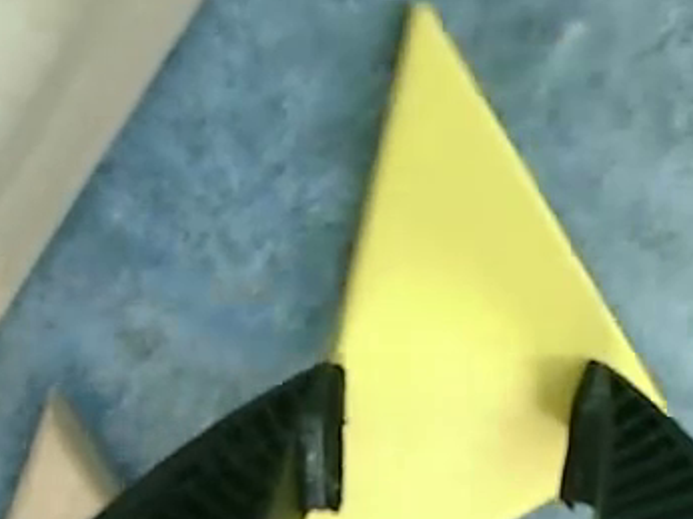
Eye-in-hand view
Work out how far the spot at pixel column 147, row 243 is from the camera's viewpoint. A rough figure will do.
approximately 12 cm

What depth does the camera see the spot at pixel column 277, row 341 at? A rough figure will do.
approximately 13 cm

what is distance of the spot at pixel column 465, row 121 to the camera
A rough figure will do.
approximately 11 cm

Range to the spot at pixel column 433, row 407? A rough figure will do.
approximately 12 cm

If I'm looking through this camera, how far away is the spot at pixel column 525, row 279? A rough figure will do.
approximately 12 cm

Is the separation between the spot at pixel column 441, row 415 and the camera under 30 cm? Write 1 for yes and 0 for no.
1

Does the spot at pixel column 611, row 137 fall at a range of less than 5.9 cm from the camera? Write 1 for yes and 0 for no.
0

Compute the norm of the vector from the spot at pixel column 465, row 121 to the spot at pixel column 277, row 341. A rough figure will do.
approximately 4 cm

